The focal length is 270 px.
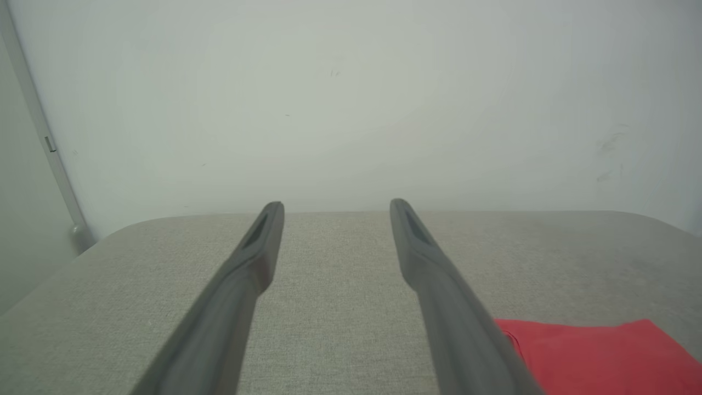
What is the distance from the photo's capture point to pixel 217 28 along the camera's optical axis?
54.3 centimetres

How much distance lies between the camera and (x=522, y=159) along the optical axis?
696mm

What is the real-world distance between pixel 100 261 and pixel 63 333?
0.138m

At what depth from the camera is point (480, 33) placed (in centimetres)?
57.9

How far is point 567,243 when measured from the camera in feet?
1.362

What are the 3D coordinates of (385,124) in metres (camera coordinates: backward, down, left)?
(-0.638, -0.149, -0.082)

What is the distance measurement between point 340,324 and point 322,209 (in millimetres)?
448

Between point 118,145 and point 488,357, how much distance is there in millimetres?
818

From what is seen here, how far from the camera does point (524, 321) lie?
0.869 ft

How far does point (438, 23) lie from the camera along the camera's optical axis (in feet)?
1.862

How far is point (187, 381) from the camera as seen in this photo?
51 millimetres

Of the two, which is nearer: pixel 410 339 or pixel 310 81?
pixel 410 339

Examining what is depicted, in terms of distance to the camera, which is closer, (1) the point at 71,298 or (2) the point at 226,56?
(1) the point at 71,298

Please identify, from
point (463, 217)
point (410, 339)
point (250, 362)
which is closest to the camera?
point (250, 362)

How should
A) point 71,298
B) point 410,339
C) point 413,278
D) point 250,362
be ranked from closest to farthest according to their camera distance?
point 413,278, point 250,362, point 410,339, point 71,298

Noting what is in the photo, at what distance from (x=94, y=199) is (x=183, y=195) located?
0.238 metres

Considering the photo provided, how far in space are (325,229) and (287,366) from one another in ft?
0.772

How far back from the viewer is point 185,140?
0.623 meters

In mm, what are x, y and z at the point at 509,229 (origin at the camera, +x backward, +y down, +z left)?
(-456, 72, -272)

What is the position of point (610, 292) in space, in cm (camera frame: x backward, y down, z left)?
(-31.1, 12.8, -31.5)

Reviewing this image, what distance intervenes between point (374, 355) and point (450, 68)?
0.590 m

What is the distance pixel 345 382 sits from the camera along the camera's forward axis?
218 millimetres

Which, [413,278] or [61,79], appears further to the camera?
[61,79]
